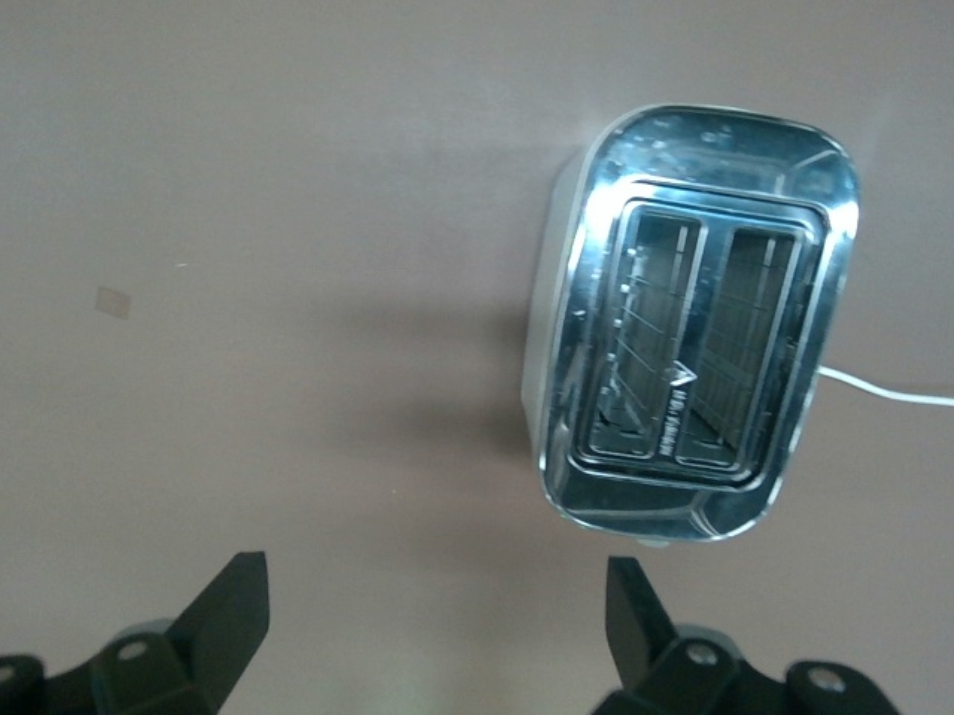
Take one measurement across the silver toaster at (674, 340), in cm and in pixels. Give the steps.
Real size ≈ 24.9 cm
Edge pixels: (629, 536), (728, 108)
Apparent size = sqrt((728 - 629)^2 + (536 - 108)^2) = 439 px
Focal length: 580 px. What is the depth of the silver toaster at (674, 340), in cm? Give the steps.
Depth = focal length * real size / apparent size = 580 * 24.9 / 439 = 32.9 cm
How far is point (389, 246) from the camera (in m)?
0.49
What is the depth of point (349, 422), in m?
0.53
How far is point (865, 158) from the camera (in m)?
0.47
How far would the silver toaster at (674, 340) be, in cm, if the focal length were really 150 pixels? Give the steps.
Depth = focal length * real size / apparent size = 150 * 24.9 / 439 = 8.5 cm
